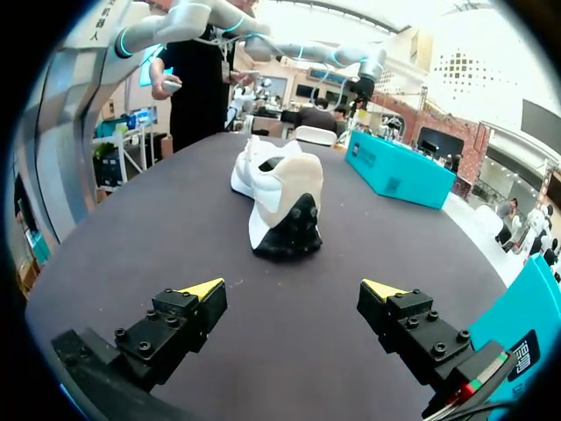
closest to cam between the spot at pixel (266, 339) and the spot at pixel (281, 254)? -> the spot at pixel (266, 339)
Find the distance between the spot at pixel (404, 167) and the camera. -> 0.430 m
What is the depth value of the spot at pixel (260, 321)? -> 0.147 m
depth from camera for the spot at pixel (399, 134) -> 4.914 m
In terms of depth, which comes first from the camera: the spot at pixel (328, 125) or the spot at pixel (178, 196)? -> the spot at pixel (178, 196)
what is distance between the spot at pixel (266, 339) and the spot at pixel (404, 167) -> 0.503 m
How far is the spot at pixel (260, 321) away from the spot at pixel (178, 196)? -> 0.268 m
